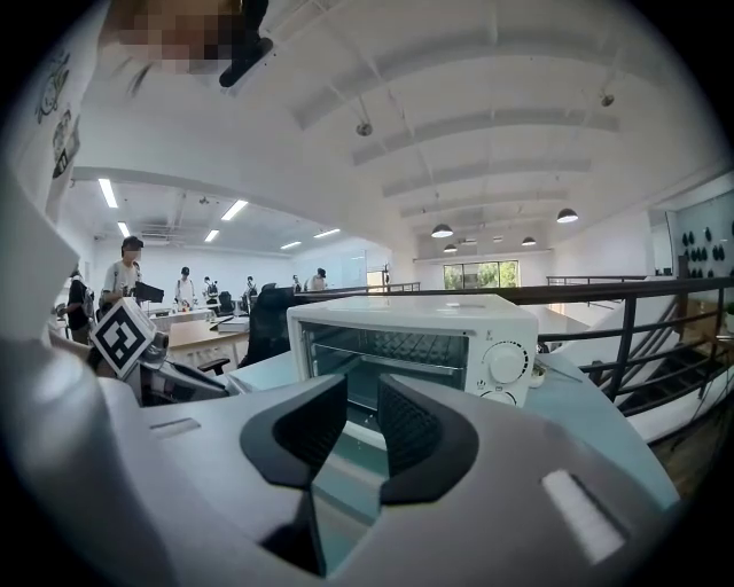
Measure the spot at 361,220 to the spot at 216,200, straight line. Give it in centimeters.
Approx. 360.4 cm.
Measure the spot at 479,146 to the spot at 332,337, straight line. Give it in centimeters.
Approx. 441.4 cm.
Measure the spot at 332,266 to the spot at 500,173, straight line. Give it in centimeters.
Approx. 531.0 cm.
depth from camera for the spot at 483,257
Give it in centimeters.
Approx. 503.7 cm.
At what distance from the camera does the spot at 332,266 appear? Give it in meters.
Approx. 5.486 m.
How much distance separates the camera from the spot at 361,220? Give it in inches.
Approx. 147.6 in.
